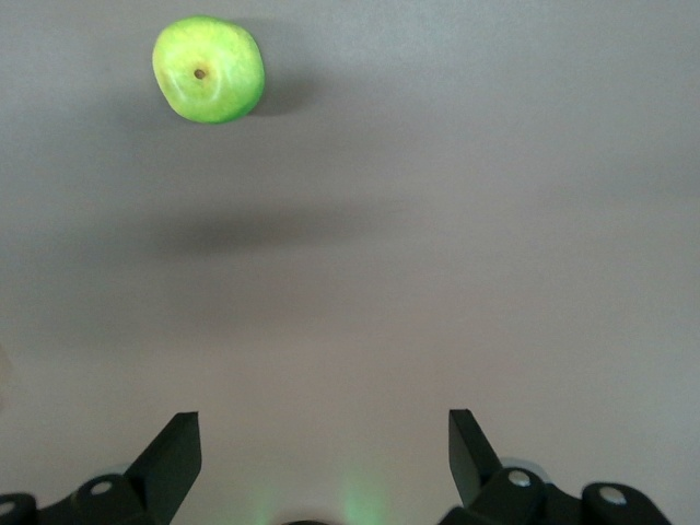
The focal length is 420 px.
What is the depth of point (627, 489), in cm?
9.6
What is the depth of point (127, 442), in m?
0.555
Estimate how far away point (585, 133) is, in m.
0.400
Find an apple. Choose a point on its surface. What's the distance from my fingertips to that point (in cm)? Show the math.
Where the fingertips would meet: pixel (324, 418), depth ≈ 16.4 cm
Apple: pixel (209, 68), depth ≈ 30.9 cm
Forward = object depth - fingertip depth = 30.9 - 16.4 = 14.5 cm
Right of the fingertips ≈ -9.5 cm
Down from the fingertips ≈ -20.4 cm
Total distance = sqrt(forward^2 + right^2 + down^2) = sqrt(14.5^2 + (-9.5)^2 + (-20.4)^2) = 26.8 cm
